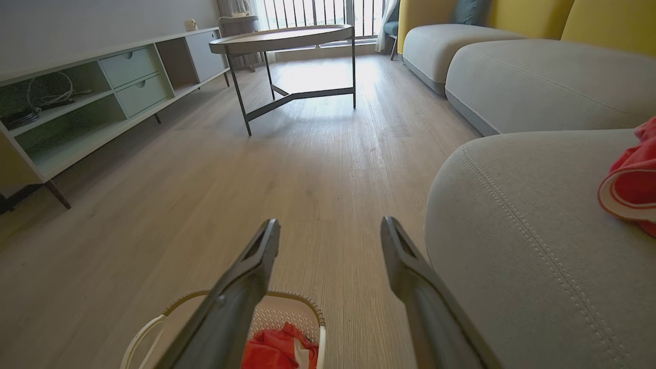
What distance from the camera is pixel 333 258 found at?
2.267 ft

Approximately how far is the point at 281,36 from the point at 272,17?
7.600 ft

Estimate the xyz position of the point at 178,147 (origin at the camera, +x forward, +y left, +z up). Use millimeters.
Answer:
(1414, 842, 200)

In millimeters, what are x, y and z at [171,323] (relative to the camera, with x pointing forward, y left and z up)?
(424, 267, -240)

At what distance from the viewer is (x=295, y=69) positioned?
107.69 inches

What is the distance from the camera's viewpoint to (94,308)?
0.631 m

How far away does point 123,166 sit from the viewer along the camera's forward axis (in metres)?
1.293

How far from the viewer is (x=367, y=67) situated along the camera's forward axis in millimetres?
2533

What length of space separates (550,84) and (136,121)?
178.3cm

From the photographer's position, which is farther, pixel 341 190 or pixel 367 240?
pixel 341 190

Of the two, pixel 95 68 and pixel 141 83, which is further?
pixel 141 83

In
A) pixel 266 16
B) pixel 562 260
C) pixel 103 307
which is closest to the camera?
pixel 562 260

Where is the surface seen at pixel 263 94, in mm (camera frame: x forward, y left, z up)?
(2099, 535, 739)

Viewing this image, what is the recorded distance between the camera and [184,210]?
3.073 feet

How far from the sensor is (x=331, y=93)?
5.175 feet

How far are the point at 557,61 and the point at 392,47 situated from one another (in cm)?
236.4

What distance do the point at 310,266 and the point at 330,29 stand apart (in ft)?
3.922

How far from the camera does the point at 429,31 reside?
1828 millimetres

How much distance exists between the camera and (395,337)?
1.672 feet

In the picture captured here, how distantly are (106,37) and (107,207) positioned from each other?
122.4 cm

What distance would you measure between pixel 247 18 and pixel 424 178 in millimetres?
2788

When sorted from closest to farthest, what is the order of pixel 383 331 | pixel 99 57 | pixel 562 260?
pixel 562 260 < pixel 383 331 < pixel 99 57
